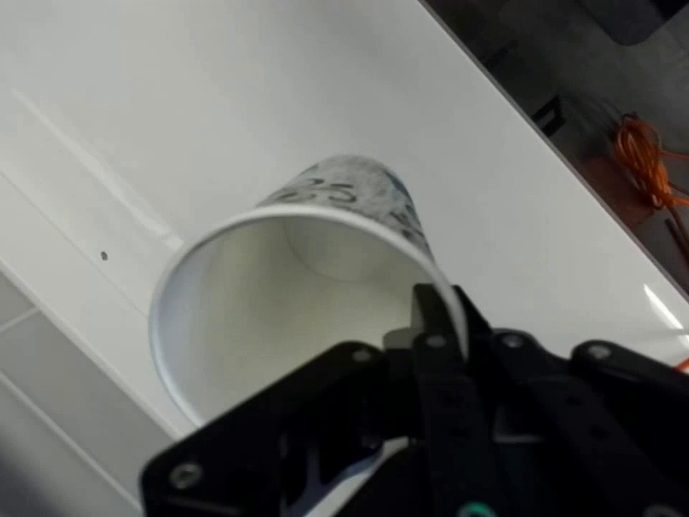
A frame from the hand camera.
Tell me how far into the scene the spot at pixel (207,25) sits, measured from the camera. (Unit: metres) 0.586 metres or so.
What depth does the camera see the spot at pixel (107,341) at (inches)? 30.1 inches from the camera.
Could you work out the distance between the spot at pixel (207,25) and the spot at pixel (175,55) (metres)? roughly 0.058 metres
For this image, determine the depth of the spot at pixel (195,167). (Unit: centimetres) About 67.2 centimetres from the camera.
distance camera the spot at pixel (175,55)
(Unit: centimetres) 61.5 centimetres from the camera.
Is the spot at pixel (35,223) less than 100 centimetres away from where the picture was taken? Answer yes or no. Yes.
